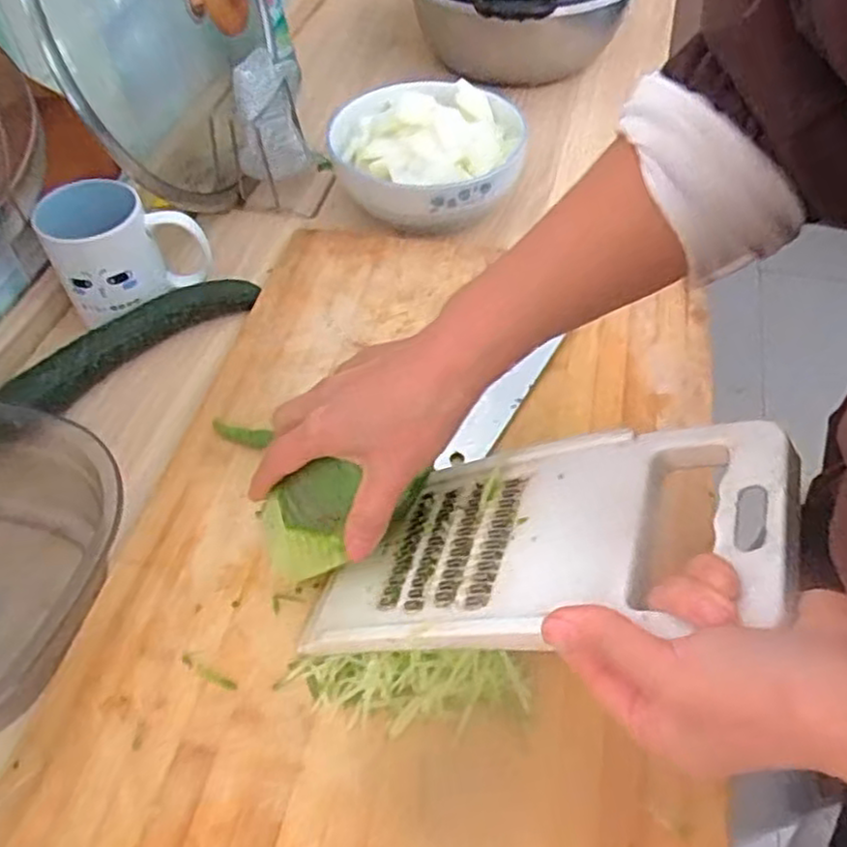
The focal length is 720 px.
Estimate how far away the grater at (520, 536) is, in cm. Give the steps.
Edge pixels: (325, 588), (798, 542)
Physical size ≈ 22.3 cm
Apparent size = √((798 − 325)² + (588 − 542)²) = 475 px
Distance = focal length × physical size ÷ apparent size = 720 × 22.3 ÷ 475 = 33.8 cm
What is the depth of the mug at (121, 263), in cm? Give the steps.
Edge pixels: (60, 281), (196, 221)
Physical size ≈ 12.0 cm
Apparent size = √((196 − 60)² + (281 − 221)²) = 149 px
Distance = focal length × physical size ÷ apparent size = 720 × 12.0 ÷ 149 = 58.0 cm
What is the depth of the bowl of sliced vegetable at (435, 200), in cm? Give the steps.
Edge pixels: (327, 151), (526, 151)
Physical size ≈ 18.4 cm
Apparent size = 526 − 327 = 199 px
Distance = focal length × physical size ÷ apparent size = 720 × 18.4 ÷ 199 = 66.6 cm
